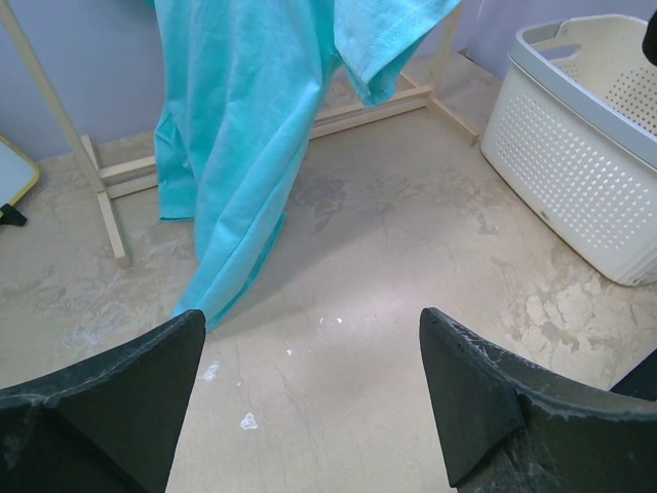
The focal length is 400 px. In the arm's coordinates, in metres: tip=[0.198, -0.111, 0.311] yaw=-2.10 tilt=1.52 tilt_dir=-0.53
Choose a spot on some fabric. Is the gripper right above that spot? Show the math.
Fabric: at (249, 64)
Going straight down, the gripper lands at: (302, 475)
Offset right in the image ≈ -0.064 m
Offset up in the image ≈ 0.289 m
Image right, in the arm's axes = (cos(yaw), sin(yaw)) = (cos(-2.10), sin(-2.10)) = (-0.505, -0.863)
Image up, in the arm's axes = (-sin(yaw), cos(yaw)) = (0.863, -0.505)
Move = offset right × image right + offset up × image up = -0.064 × (-0.505, -0.863) + 0.289 × (0.863, -0.505) = (0.282, -0.091) m
Goal = tip + move = (0.198, -0.111) + (0.282, -0.091) = (0.480, -0.202) m
Distance to move = √(0.282² + (-0.091)²) = 0.296 m
Lined up (within 0.02 m)? 0.296 ≥ 0.02, so no
